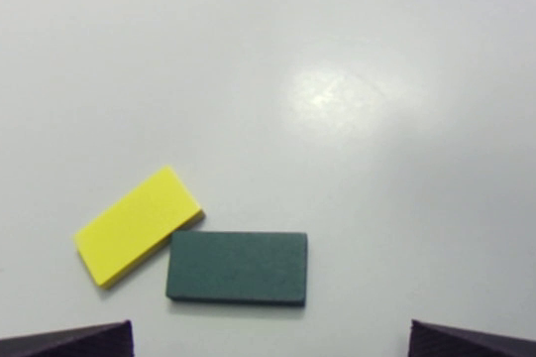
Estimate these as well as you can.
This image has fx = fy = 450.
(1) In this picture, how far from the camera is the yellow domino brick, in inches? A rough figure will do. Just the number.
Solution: 5
